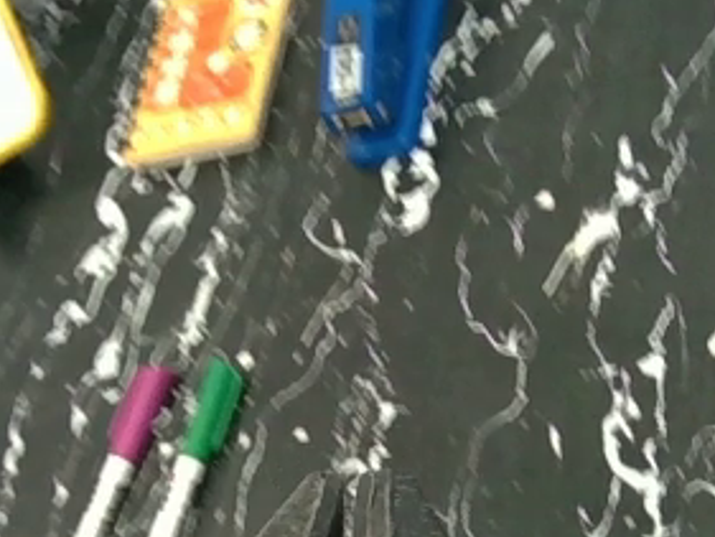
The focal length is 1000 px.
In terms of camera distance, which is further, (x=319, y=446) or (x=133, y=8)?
(x=133, y=8)

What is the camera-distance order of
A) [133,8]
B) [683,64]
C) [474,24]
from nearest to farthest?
[683,64] < [474,24] < [133,8]

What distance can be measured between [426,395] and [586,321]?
0.204 ft

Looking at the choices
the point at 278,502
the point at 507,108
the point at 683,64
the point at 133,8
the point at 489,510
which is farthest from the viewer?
the point at 133,8

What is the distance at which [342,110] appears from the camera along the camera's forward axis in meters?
0.404

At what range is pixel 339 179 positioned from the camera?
1.413 ft

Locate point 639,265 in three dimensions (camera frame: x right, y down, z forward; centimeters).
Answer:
(9.5, -0.1, 33.5)

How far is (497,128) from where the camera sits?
39.9 cm

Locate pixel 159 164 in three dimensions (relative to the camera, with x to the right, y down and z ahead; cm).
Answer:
(-9.6, -5.0, 50.0)

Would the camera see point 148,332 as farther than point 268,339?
Yes

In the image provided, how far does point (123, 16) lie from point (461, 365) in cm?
33.9

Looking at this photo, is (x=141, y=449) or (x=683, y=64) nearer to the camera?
(x=683, y=64)

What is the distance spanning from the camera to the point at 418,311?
0.374m

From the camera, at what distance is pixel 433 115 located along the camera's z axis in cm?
42.0

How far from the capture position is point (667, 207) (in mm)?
341

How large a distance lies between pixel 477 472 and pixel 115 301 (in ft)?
0.700

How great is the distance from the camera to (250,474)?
0.377m

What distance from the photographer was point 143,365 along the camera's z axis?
17.21 inches

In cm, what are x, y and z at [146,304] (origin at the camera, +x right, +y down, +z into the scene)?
(-9.5, 1.7, 45.7)

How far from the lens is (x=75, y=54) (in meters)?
0.597

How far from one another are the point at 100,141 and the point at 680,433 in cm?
35.4

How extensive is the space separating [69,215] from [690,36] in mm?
312

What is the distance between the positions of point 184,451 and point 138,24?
0.930 feet
